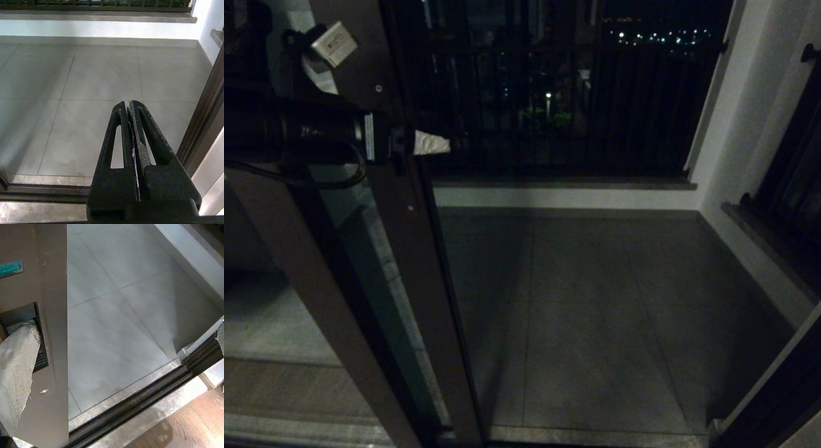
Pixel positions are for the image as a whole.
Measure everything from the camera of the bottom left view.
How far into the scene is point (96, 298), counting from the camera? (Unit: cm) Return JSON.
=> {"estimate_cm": 143.6}
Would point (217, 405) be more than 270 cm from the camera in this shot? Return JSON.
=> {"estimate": false}
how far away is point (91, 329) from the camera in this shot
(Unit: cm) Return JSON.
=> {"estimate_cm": 132.2}
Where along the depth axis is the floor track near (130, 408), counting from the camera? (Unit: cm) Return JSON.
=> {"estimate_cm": 112.2}
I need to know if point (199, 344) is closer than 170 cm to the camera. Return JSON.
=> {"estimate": true}
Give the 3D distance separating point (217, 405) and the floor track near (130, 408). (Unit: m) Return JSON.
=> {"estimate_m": 0.493}
